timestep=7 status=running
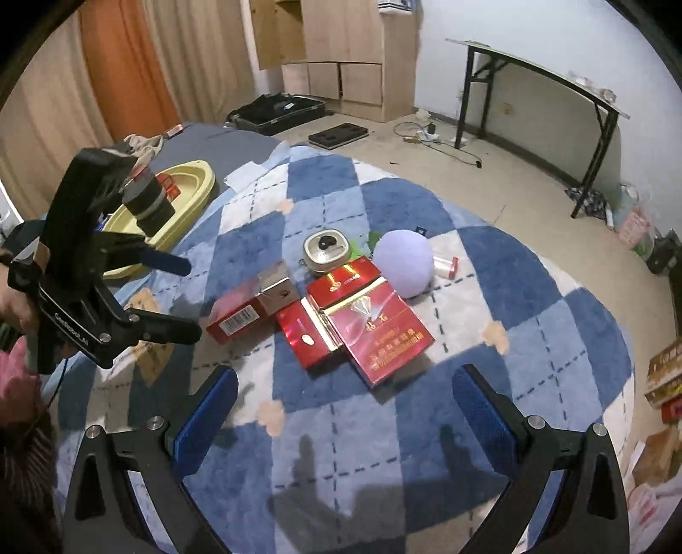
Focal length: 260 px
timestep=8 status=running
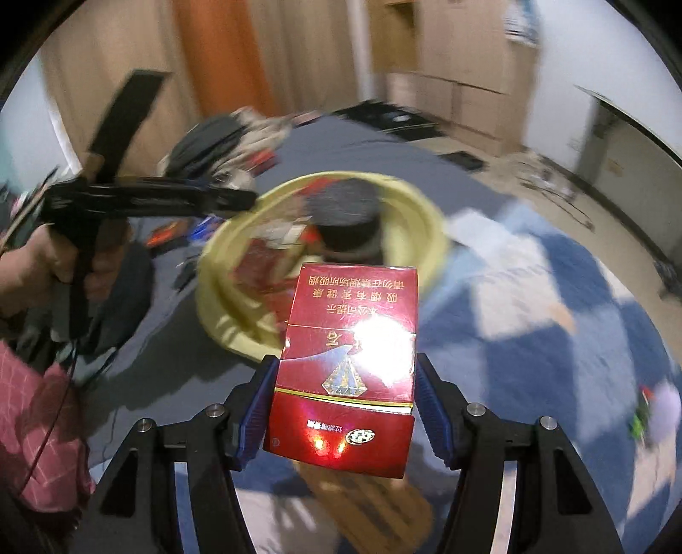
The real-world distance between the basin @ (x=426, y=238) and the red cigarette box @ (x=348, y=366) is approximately 23.7 cm.
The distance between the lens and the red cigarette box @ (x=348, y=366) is 9.8 cm.
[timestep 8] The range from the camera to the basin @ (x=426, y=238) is 29.5 cm.
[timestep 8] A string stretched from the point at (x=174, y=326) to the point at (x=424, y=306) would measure 32.9 cm.
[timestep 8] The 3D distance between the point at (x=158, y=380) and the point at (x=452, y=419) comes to 34.6 cm.
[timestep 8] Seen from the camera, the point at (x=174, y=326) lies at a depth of 32.3 cm.
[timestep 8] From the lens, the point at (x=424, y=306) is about 27.7 cm away.
